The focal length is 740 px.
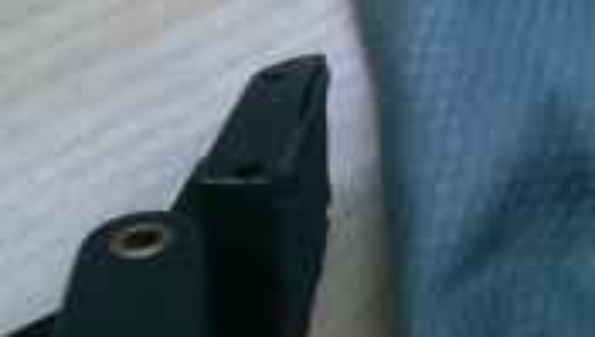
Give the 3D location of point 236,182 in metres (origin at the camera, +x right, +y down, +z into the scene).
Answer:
(-0.006, 0.001, 0.073)

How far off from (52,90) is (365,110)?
5.3cm

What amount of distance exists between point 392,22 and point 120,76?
0.155 feet

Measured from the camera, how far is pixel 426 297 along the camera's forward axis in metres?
0.095

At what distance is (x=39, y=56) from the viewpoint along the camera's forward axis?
0.130 m

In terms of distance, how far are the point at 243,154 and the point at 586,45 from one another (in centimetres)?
6.2

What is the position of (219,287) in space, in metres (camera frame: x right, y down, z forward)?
(-0.007, 0.011, 0.077)

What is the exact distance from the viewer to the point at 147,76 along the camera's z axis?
0.128 metres

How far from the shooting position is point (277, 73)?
0.096 metres

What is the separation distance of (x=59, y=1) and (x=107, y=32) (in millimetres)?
11

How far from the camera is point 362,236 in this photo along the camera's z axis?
109 mm

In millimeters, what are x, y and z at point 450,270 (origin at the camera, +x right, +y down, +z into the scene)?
(20, 13, 94)

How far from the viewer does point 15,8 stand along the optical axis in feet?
0.437

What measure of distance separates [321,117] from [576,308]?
0.040 meters

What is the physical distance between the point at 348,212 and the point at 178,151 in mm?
30

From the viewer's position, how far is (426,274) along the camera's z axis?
3.74 inches

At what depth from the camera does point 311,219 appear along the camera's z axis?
87 mm

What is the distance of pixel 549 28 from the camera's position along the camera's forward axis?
0.110 meters
